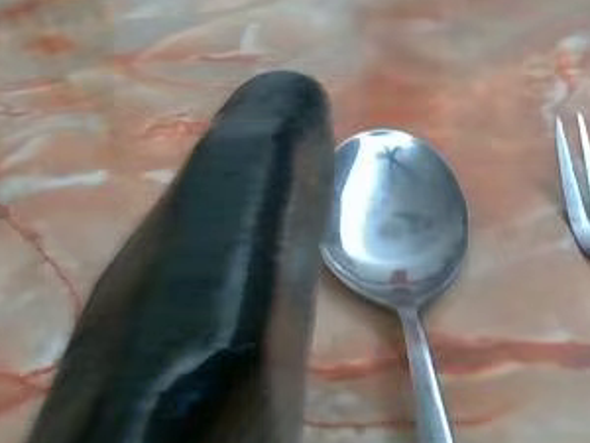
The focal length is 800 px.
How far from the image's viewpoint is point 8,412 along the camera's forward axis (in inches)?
7.02

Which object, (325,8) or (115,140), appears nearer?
(115,140)

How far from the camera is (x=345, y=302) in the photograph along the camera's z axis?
0.189m

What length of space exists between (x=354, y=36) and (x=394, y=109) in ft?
0.235

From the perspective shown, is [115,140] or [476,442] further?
[115,140]

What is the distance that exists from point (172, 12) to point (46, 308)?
0.216m

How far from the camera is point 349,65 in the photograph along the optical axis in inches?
12.06

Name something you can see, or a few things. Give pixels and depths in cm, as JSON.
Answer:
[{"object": "spoon", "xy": [408, 239], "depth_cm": 19.1}]

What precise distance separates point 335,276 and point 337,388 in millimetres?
33

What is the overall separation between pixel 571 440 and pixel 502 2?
0.246 metres

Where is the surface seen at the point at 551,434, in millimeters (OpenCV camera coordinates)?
(50, 41, 151)

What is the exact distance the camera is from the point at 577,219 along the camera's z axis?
0.205 metres

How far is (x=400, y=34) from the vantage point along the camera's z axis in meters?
0.327

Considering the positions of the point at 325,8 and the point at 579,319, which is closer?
the point at 579,319

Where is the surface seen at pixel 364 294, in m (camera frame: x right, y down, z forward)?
(0.016, 0.017, 0.185)

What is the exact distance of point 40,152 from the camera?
0.902 ft

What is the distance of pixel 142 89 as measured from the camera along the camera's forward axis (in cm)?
31.0

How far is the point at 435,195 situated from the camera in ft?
0.663
